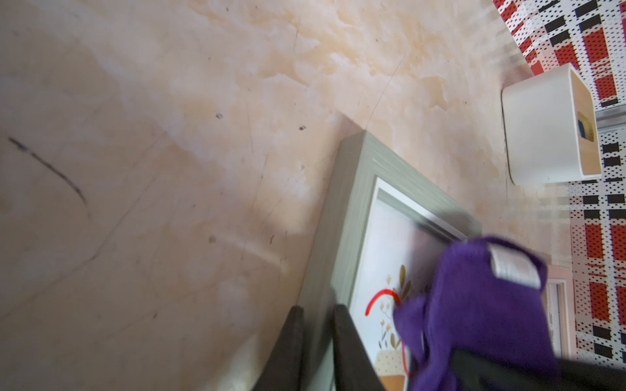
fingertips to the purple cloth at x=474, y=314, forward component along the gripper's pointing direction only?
1.8 cm

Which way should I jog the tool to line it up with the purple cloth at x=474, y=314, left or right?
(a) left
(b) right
b

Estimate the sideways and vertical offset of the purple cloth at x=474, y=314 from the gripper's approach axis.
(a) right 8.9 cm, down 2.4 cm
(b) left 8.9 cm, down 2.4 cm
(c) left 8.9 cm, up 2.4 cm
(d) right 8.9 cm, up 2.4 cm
a

